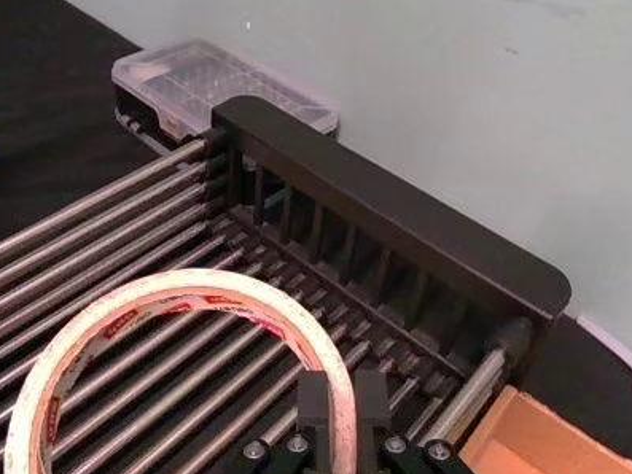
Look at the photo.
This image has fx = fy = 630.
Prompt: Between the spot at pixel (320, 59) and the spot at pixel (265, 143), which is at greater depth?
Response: spot at pixel (320, 59)

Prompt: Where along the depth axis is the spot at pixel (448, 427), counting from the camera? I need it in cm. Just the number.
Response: 23.5

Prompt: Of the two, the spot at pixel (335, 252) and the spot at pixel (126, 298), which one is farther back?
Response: spot at pixel (335, 252)

